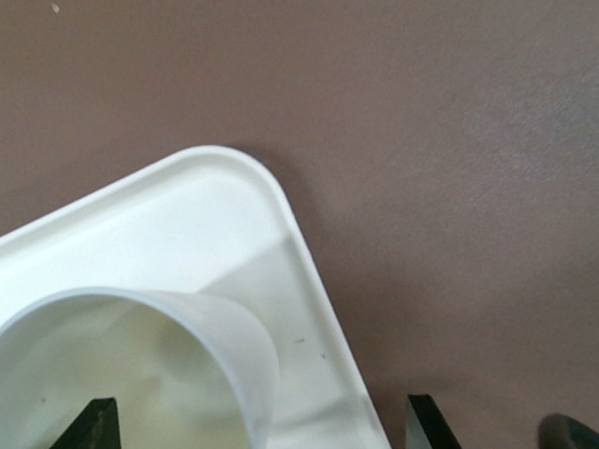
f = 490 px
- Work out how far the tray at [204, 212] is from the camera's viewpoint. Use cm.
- Close to 19.6cm.
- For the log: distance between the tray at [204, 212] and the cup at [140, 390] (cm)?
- 7.4cm
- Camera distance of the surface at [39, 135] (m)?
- Around 0.212m.
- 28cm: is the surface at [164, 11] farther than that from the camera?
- Nope
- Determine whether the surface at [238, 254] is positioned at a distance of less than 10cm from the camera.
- Nope
